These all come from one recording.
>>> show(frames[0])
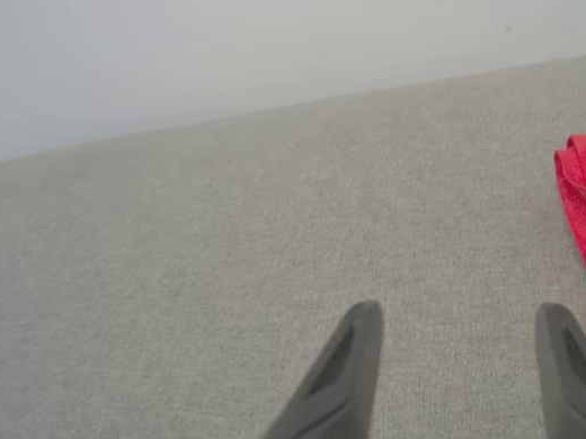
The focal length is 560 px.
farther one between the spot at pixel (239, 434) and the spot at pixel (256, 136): the spot at pixel (256, 136)
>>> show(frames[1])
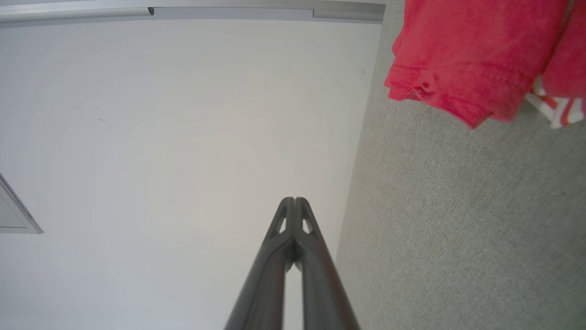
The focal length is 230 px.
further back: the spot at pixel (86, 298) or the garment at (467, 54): the spot at pixel (86, 298)
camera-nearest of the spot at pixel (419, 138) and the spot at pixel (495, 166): the spot at pixel (495, 166)
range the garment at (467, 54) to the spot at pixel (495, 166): 7.2 cm
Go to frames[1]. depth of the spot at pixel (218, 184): 67.7 cm
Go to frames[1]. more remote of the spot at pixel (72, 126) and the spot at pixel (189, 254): the spot at pixel (189, 254)
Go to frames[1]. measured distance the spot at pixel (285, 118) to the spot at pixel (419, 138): 42.4 cm
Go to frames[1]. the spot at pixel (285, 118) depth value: 60.3 cm
